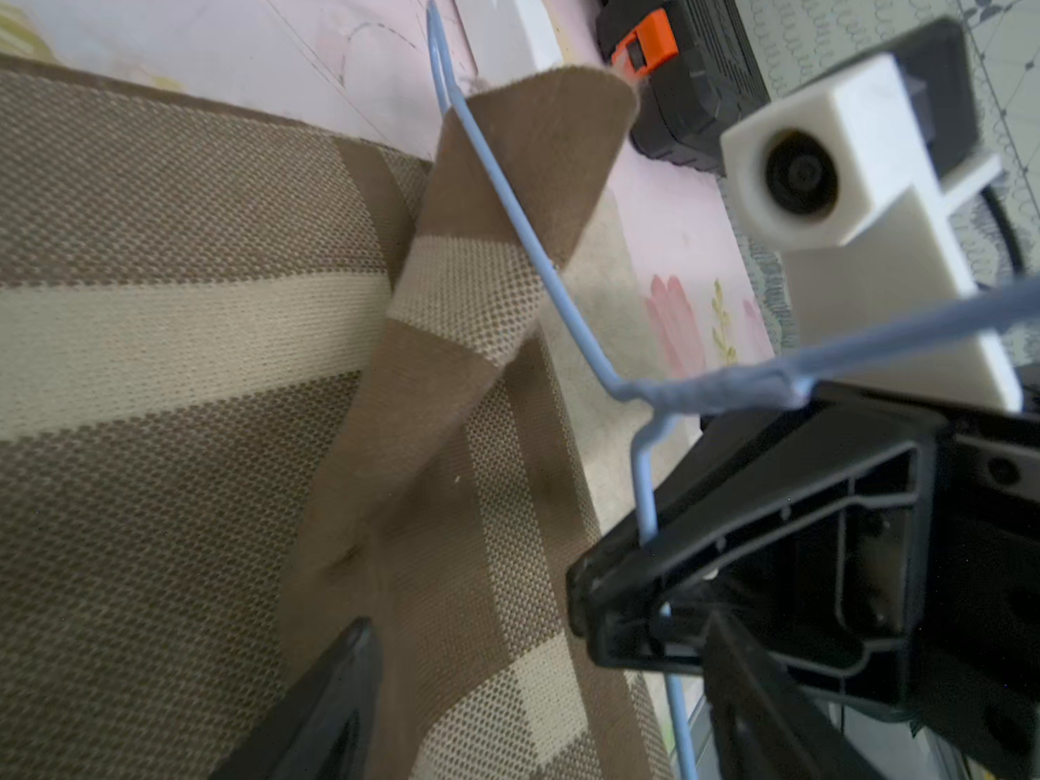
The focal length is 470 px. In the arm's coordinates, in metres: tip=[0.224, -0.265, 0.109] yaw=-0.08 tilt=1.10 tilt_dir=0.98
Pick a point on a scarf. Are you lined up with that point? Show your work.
Scarf: at (95, 326)
Where the gripper would land if lowered vertically: (380, 627)
Gap right in the image ≈ -0.082 m
Gap up in the image ≈ 0.063 m
Image right, in the arm's axes = (cos(yaw), sin(yaw)) = (cos(-0.08), sin(-0.08)) = (0.997, -0.080)
Image up, in the arm's axes = (-sin(yaw), cos(yaw)) = (0.080, 0.997)
Move = gap right · image right + gap up · image up = -0.082 · (0.997, -0.080) + 0.063 · (0.080, 0.997) = (-0.077, 0.069) m
Goal = tip + move = (0.224, -0.265) + (-0.077, 0.069) = (0.147, -0.196) m
Length of the move = √((-0.077)² + 0.069²) = 0.103 m
Lined up (within 0.02 m)? 0.103 ≥ 0.02, so no
